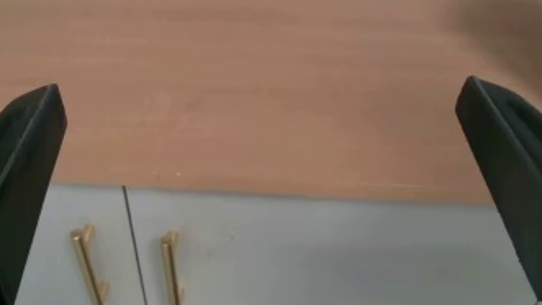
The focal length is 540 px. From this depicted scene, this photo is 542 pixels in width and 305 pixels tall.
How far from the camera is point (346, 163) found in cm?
44.3

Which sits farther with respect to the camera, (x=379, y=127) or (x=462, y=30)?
(x=462, y=30)

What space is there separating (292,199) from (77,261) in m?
0.230

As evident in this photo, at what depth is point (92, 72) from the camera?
20.30 inches

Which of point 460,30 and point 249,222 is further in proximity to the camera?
point 460,30

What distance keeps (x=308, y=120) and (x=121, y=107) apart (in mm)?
169

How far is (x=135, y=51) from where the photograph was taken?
0.547m

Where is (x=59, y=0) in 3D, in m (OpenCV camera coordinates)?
(-0.256, -0.184, 0.621)

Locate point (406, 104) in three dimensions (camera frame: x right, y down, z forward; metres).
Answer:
(0.124, -0.045, 0.506)

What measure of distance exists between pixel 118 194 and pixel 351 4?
0.373 meters

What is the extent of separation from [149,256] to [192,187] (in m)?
0.129

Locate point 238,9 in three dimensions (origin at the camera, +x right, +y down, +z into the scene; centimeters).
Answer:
(-4.0, -16.9, 62.3)

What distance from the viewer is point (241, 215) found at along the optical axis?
0.458 metres

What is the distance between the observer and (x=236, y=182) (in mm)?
424

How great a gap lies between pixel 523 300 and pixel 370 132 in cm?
25.8

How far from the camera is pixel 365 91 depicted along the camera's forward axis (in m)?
0.517

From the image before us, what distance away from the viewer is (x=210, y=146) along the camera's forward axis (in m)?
0.447

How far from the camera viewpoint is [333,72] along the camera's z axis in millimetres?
538

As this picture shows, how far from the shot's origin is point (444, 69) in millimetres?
554

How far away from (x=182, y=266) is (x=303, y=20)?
0.302 metres

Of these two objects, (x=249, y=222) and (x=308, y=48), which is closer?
(x=249, y=222)
